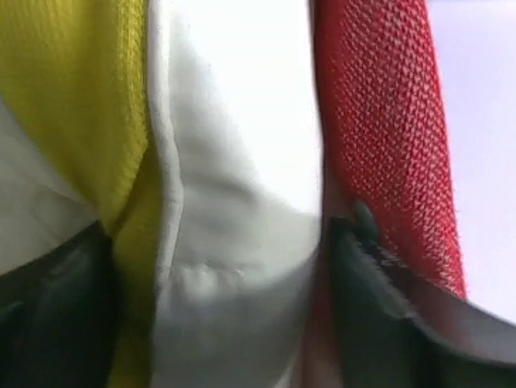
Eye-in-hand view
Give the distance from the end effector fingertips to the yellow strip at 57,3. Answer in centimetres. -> Looks like 7.3 centimetres.
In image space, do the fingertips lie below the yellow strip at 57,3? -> Yes.
